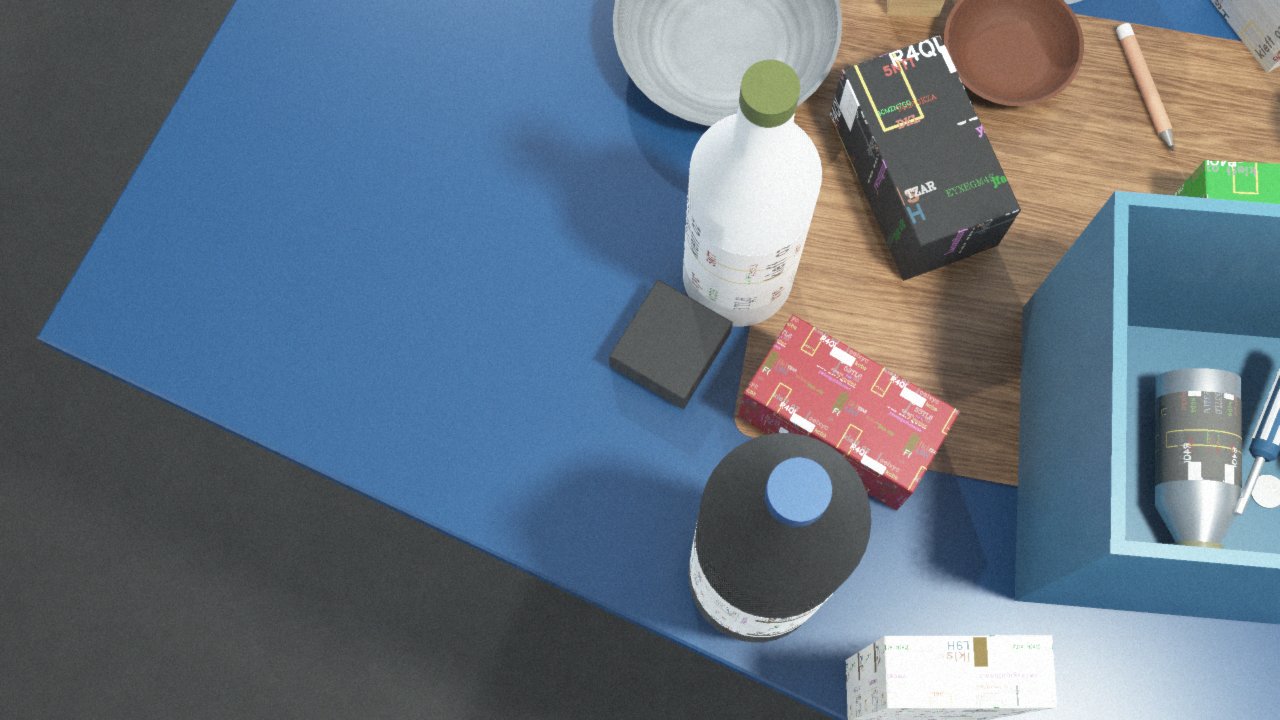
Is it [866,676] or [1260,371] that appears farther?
[1260,371]

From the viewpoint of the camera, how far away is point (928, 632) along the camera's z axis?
3.343ft

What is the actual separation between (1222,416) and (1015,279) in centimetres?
16.6

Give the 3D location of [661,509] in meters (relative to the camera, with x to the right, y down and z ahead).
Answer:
(0.014, 0.099, 1.041)

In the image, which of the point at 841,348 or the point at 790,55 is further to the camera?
the point at 790,55

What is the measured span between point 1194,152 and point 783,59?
0.969ft

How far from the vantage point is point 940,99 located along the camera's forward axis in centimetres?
103.4

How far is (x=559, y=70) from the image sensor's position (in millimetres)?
1123

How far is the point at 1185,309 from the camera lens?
1023 mm

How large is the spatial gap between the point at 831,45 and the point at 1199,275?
0.297 m

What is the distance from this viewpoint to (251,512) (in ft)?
5.787

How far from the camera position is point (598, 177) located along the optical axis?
1.102m

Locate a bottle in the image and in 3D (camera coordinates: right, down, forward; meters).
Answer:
[751, 200], at (0.062, -0.088, 0.871)

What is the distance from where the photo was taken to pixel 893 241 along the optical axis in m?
1.067

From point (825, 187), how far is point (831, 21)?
0.116 metres

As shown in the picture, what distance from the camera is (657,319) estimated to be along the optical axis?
1.046 meters

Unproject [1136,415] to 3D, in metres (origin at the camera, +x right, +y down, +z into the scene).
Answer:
(0.332, 0.037, 1.051)

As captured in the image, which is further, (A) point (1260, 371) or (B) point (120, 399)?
(B) point (120, 399)
